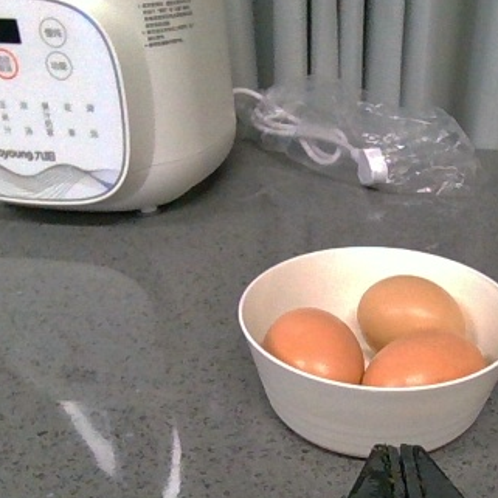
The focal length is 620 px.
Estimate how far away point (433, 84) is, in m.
0.634
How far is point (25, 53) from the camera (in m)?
0.378
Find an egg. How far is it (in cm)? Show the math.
Pixel: (312, 340)
Endpoints: (274, 323), (363, 362)
Apparent size = √((363 − 274)² + (362 − 323)²) = 97 px
Real size ≈ 4.2 cm
Distance from the camera = focal length × real size / apparent size = 620 × 4.2 / 97 = 26.8 cm
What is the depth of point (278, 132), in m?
0.616
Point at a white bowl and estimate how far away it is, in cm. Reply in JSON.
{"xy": [343, 418], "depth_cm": 23.0}
